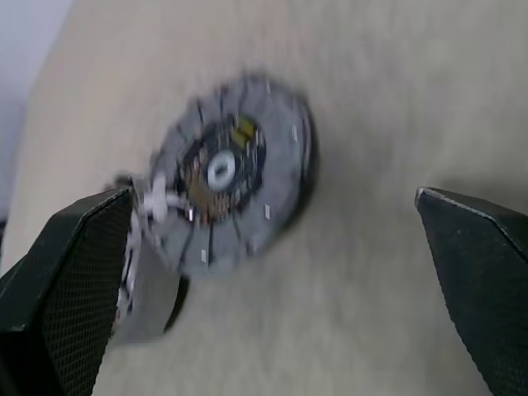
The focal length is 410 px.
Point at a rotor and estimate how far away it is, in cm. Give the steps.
Pixel: (227, 171)
Opposite edges: (165, 261), (292, 91)
Span in the image = sqrt((292 - 165)^2 + (261 - 91)^2) = 212 px
True span ≈ 8.5 cm
Distance = focal length * true span / span in the image = 410 * 8.5 / 212 = 16.4 cm
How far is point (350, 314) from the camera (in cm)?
11.8
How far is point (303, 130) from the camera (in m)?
0.14
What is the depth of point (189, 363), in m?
0.17
